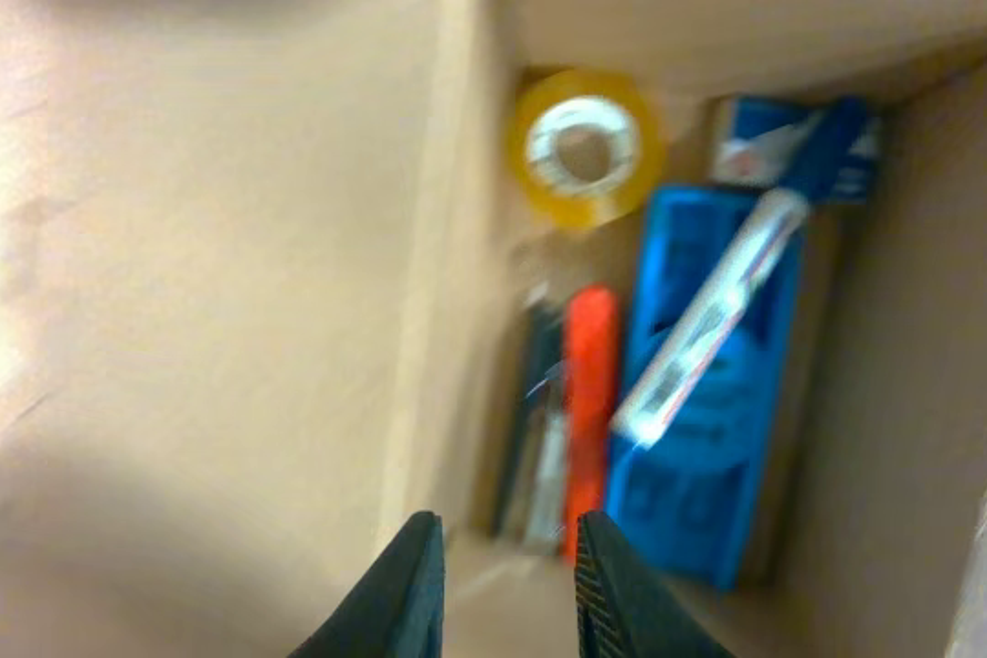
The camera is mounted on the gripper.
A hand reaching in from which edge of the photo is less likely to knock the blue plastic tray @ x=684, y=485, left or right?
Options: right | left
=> left
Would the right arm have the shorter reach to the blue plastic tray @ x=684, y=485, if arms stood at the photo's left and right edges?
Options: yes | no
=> yes
